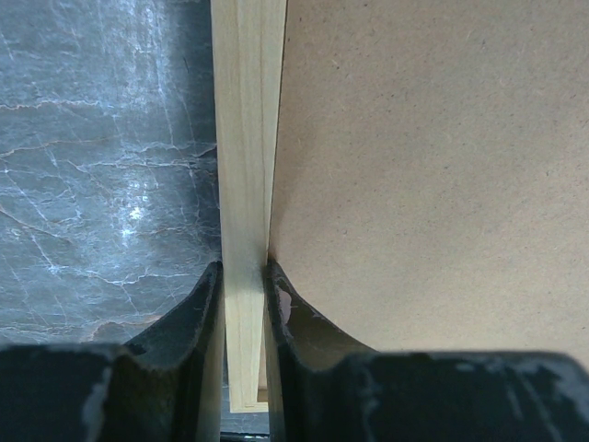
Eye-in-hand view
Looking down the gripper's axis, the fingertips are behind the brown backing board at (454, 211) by 0.9 cm.
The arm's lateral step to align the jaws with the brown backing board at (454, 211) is 7.2 cm to the right.
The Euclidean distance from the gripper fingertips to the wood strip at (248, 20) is 8.7 cm.
